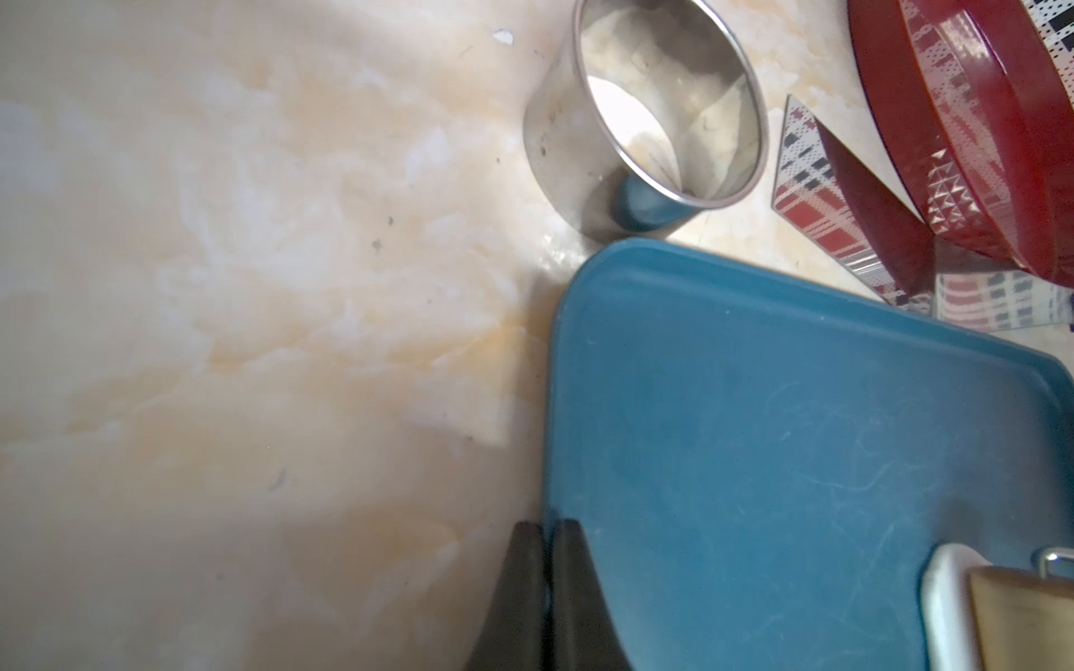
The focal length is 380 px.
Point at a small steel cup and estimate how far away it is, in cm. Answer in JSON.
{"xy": [643, 127], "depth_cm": 14.7}
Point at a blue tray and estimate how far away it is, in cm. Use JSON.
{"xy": [788, 434], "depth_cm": 13.5}
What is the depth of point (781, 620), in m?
0.117
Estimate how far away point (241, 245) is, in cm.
8.8
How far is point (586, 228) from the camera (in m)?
0.124
